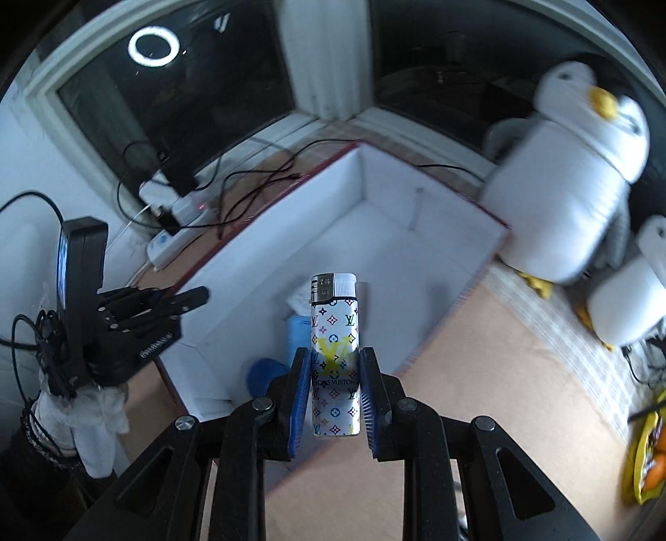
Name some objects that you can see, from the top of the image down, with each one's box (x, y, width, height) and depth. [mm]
- white cardboard box: [162, 143, 345, 277], 300 mm
- white power strip: [147, 207, 69, 63], 320 mm
- blue cylindrical object: [246, 358, 43, 41], 244 mm

